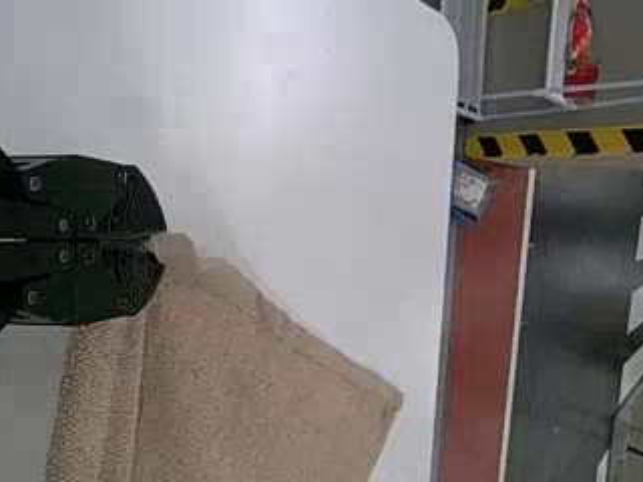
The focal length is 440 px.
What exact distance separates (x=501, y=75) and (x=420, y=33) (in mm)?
1799

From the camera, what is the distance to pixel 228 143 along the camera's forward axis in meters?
0.243

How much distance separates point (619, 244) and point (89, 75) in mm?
5579

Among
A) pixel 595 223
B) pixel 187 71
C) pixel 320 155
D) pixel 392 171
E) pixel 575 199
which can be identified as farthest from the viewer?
pixel 595 223

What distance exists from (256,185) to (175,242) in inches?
2.48

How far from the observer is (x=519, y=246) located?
2745 millimetres

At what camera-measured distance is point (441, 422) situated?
220.5 centimetres

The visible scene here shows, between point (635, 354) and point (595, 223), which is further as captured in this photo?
point (635, 354)

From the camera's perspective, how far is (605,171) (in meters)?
3.960

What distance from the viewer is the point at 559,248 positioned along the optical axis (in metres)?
3.284

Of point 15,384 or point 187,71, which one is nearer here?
point 15,384

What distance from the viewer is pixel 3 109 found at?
169 mm

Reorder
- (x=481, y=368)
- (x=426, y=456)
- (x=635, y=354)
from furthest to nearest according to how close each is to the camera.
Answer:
(x=635, y=354) → (x=481, y=368) → (x=426, y=456)

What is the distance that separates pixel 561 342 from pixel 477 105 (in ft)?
8.124

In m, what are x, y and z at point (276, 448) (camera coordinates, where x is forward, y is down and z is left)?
(0.287, 0.138, 0.030)

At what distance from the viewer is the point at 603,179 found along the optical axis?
3971mm

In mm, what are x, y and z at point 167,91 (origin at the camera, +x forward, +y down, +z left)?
(215, -75, 77)

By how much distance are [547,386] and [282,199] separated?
3771mm

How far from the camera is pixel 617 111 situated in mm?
1646

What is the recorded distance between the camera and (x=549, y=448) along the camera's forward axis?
11.695ft

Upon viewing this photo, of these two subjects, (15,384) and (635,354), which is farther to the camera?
(635,354)

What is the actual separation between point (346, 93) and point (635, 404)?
7.543 meters

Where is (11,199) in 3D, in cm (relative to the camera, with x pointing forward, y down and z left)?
(12.5, -1.2, 9.1)
